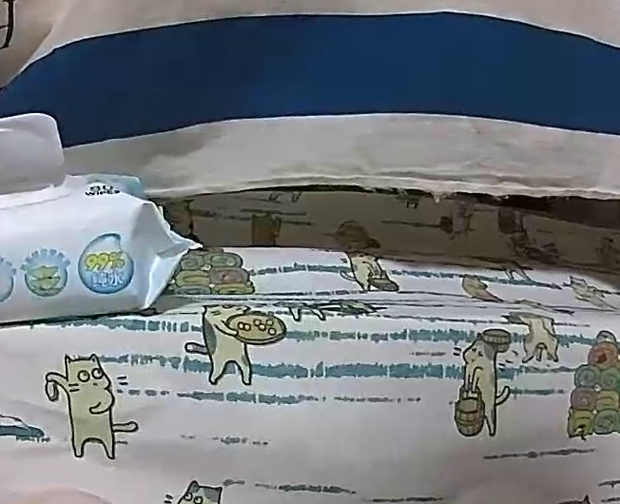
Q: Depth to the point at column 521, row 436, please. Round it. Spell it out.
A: Thirty centimetres
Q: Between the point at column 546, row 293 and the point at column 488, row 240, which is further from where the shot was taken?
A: The point at column 488, row 240
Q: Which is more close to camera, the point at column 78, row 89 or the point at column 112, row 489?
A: The point at column 112, row 489
